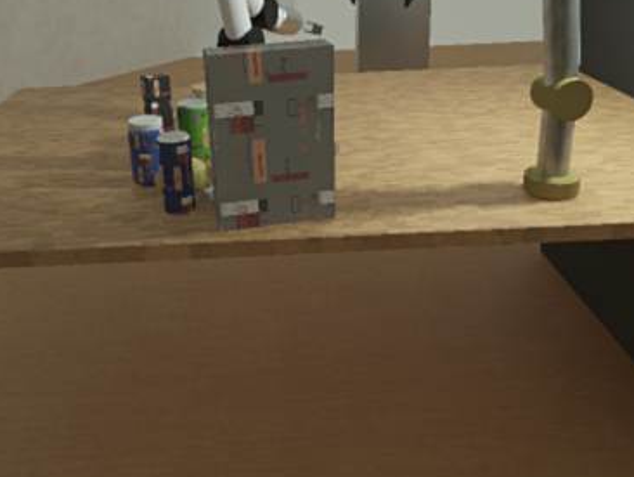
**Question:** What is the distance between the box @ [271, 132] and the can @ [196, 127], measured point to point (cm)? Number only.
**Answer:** 33

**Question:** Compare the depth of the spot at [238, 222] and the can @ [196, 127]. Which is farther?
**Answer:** can @ [196, 127]

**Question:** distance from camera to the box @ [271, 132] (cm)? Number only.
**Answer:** 102

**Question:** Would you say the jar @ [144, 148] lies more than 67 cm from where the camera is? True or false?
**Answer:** True.

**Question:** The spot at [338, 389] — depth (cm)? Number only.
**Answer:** 174

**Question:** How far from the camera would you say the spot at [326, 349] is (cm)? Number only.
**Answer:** 189

